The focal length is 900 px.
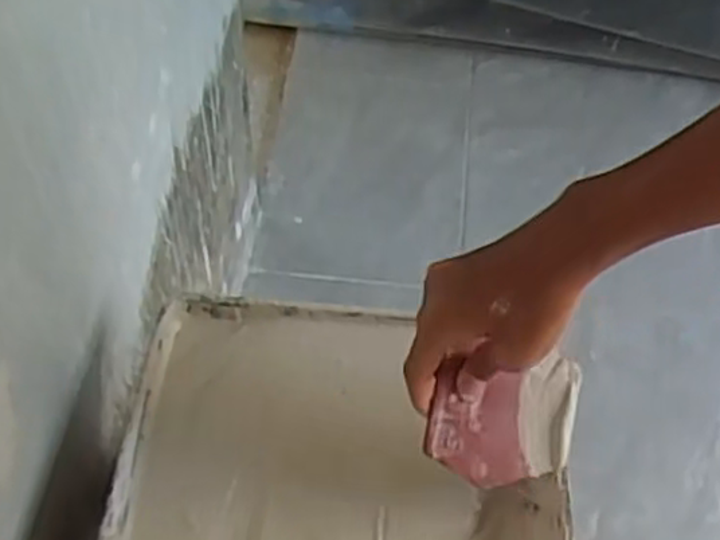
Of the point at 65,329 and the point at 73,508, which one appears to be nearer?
the point at 65,329

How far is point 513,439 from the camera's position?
1.759 feet

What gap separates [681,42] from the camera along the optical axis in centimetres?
133.0

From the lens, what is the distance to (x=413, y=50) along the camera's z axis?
1.44 meters

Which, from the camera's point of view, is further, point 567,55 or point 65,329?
point 567,55

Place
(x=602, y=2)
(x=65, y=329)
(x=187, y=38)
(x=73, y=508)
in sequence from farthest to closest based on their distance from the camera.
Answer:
(x=602, y=2) > (x=187, y=38) > (x=73, y=508) > (x=65, y=329)

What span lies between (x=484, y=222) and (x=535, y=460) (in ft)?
2.28

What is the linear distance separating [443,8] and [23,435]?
40.30 inches

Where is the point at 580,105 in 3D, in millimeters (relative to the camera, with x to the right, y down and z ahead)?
(342, -255, 1377)

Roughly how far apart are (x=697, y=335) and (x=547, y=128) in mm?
395

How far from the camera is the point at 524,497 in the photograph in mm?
574

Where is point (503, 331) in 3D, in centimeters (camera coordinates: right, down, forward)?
(7.7, 3.3, 48.0)

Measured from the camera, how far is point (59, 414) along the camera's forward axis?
582 mm

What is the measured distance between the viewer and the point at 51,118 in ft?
1.65

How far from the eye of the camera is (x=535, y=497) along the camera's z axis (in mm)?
575

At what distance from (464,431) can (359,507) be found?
92 mm

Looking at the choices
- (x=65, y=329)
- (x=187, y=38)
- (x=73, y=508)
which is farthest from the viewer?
(x=187, y=38)

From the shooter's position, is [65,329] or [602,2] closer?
[65,329]

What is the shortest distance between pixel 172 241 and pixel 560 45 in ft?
2.67

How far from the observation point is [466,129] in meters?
1.37

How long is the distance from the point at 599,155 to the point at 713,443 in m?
0.46

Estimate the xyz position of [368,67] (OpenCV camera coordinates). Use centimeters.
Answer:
(1.4, -31.8, 141.0)

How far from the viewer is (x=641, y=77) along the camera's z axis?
1.39 meters
